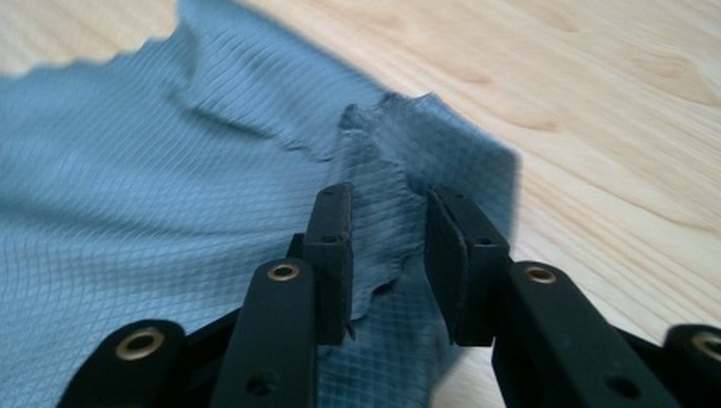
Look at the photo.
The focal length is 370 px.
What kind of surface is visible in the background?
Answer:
A light wood-grain surface
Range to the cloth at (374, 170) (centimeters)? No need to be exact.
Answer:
Around 12cm.
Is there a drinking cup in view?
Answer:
No, there is no drinking cup in view.
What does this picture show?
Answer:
A black two-fingered gripper is positioned around a bunched-up part of a blue textured cloth lying on a pale wood-grain surface.
